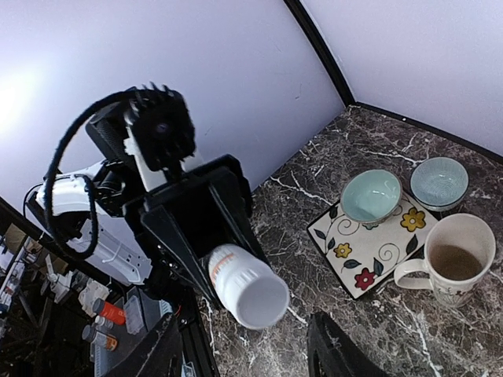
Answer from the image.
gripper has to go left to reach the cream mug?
nope

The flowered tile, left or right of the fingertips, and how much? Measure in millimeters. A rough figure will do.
217 right

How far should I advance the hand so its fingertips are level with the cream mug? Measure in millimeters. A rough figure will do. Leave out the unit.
159

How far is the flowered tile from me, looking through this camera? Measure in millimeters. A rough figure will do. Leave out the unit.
454

